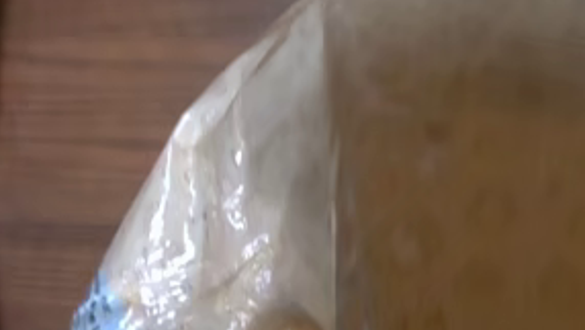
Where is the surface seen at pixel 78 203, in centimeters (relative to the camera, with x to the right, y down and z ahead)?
(-8.5, 1.5, 27.6)

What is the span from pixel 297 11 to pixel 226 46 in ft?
0.11

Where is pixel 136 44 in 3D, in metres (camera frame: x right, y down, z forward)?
(-0.060, -0.047, 0.260)

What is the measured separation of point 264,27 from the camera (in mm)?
246

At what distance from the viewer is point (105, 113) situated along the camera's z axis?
26.7 centimetres

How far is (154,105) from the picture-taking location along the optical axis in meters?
0.26

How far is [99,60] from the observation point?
26.4 cm

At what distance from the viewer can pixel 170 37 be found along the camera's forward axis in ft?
0.84

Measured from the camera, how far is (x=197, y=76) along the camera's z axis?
25.5 cm

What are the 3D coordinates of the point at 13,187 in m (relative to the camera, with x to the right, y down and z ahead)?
(-0.113, 0.009, 0.281)

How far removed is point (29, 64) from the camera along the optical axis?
0.889ft

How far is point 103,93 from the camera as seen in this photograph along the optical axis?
266 mm

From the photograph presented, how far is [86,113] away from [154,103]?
0.03 metres

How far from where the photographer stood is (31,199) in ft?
0.92
